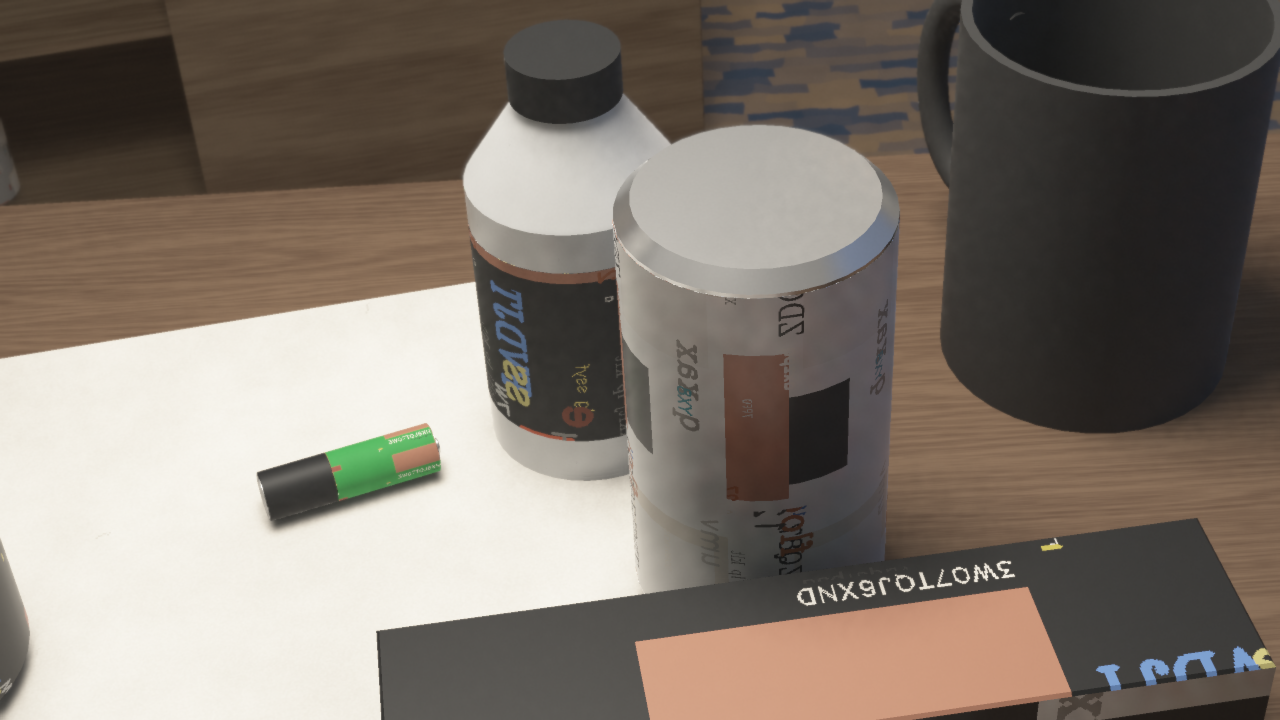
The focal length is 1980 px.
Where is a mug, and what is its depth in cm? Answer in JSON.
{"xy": [1096, 197], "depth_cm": 51.9}
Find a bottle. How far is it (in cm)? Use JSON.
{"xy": [556, 249], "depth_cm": 51.1}
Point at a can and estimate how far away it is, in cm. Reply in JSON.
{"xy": [756, 355], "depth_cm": 44.2}
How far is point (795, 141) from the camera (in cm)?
47.0
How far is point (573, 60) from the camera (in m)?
0.502
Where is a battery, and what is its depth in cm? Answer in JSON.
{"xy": [349, 471], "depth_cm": 55.2}
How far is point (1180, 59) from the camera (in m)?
0.574
